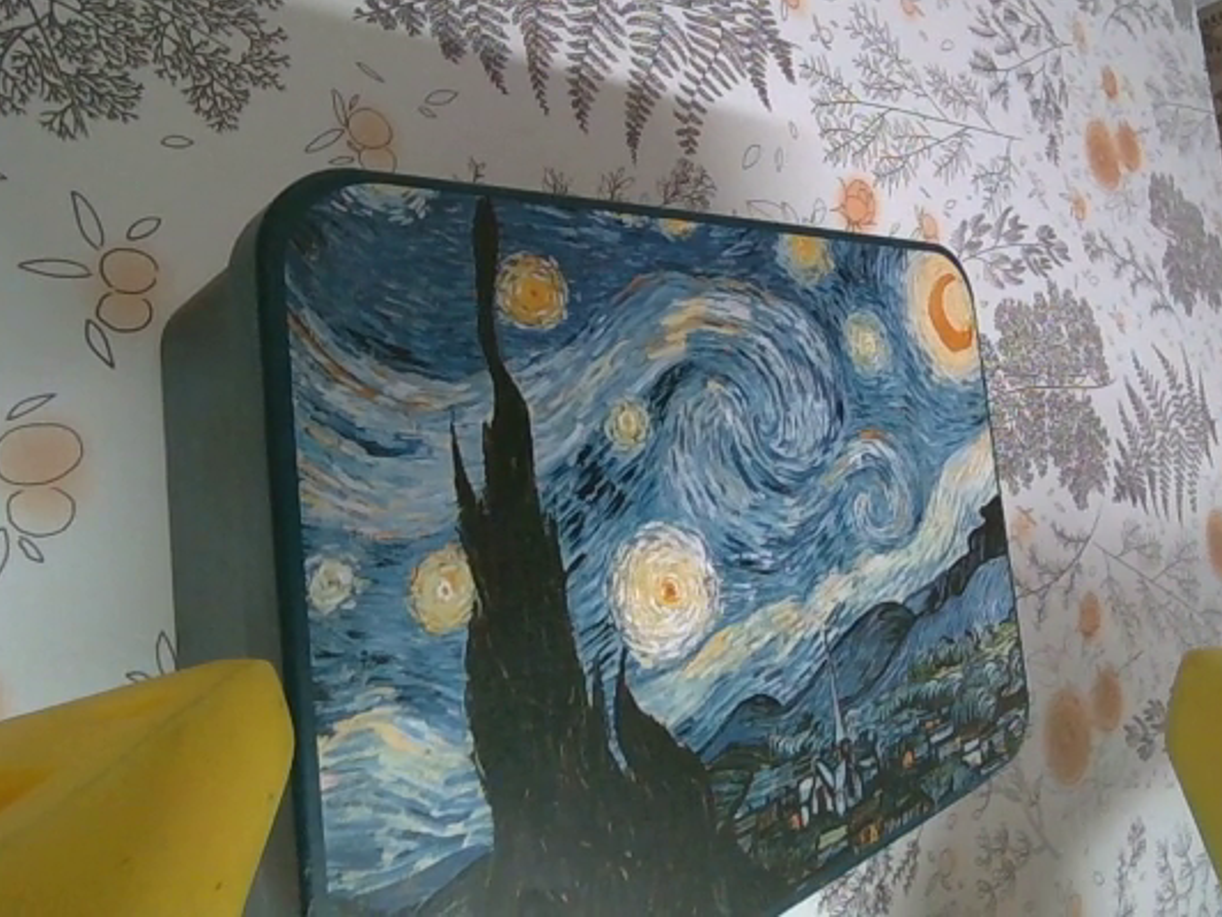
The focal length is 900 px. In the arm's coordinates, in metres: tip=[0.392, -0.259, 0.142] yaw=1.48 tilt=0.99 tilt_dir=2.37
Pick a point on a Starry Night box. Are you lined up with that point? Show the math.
Starry Night box: pixel (596, 509)
Where the gripper would land if lowered vertically: (494, 670)
Error right in the picture ~ 0.016 m
Error up in the picture ~ 0.025 m
Picture right, in the arm's axes = (cos(yaw), sin(yaw)) = (cos(1.48), sin(1.48)) = (0.091, 0.996)
Picture up, in the arm's axes = (-sin(yaw), cos(yaw)) = (-0.996, 0.091)
Move = error right * picture right + error up * picture up = 0.016 * (0.091, 0.996) + 0.025 * (-0.996, 0.091) = (-0.023, 0.018) m
New position = tip + move = (0.392, -0.259) + (-0.023, 0.018) = (0.369, -0.241) m
Distance to move = sqrt((-0.023)**2 + 0.018**2) = 0.029 m
Lined up (within 0.02 m)? 0.029 >= 0.02, so no
